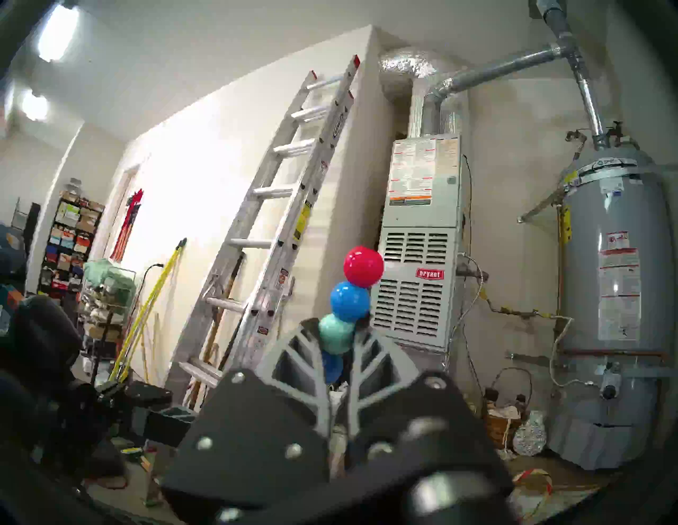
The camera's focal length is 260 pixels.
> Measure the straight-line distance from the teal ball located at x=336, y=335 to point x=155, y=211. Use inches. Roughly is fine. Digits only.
118
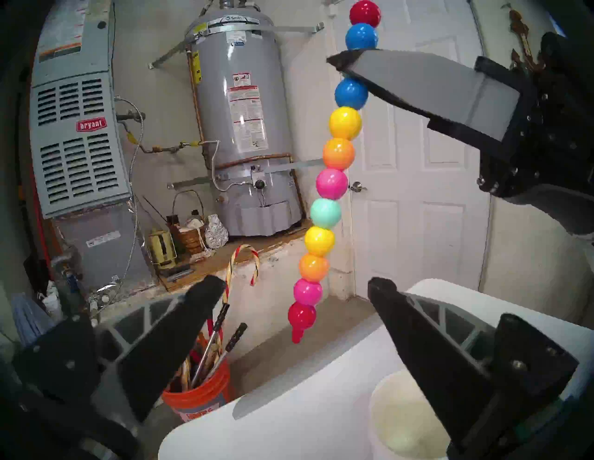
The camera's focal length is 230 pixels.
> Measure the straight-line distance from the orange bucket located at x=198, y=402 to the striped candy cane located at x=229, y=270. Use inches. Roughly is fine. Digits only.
21
